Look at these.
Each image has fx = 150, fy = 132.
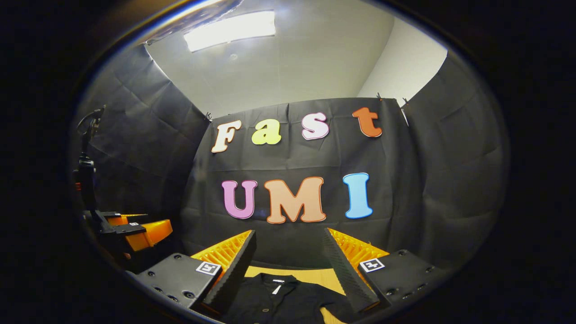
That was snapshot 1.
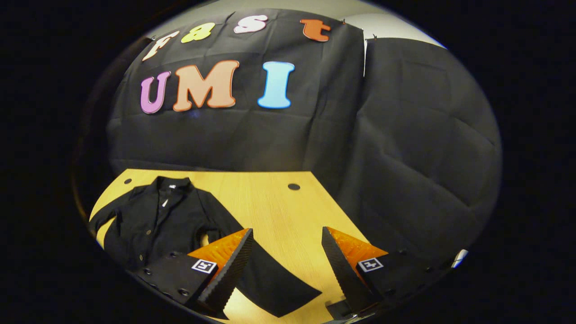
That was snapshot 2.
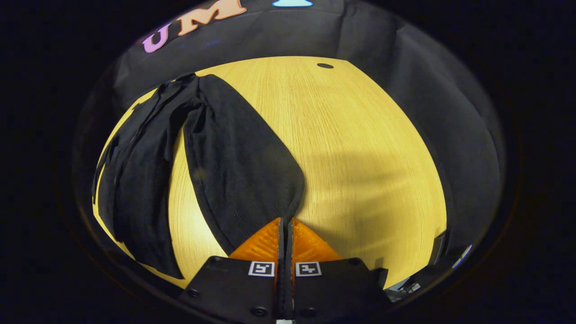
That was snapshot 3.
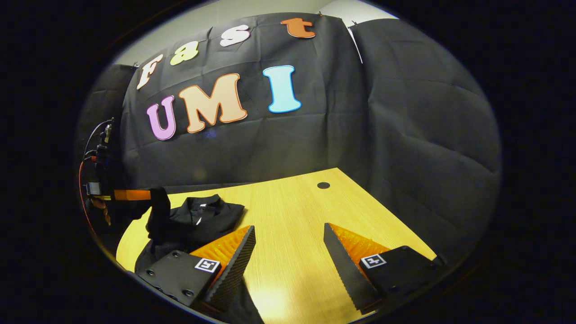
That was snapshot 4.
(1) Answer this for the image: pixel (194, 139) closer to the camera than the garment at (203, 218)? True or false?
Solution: False
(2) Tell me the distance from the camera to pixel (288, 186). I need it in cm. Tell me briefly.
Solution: The depth is 63.6 cm.
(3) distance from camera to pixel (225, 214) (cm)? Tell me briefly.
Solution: Maybe 46.7 cm.
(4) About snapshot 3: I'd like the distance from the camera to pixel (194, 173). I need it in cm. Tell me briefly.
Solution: 16.4 cm.
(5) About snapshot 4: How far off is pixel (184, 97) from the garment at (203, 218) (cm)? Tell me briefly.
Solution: ~73.8 cm
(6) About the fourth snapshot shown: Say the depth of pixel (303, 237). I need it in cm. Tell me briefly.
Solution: 35.1 cm or so.
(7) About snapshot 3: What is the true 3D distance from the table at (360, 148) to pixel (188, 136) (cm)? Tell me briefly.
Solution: Straight line: 25.9 cm.
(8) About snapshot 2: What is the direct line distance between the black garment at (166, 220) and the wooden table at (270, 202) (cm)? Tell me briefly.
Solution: I'd say 36.4 cm.
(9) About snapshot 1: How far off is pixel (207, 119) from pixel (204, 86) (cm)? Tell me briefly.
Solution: Roughly 136.8 cm.
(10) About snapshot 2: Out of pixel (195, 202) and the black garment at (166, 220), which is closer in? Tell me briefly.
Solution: I'd say the black garment at (166, 220).
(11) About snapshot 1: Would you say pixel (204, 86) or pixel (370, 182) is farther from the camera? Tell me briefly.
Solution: Farther: pixel (204, 86)
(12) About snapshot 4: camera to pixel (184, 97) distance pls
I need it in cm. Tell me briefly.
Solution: It's 57.5 cm away.
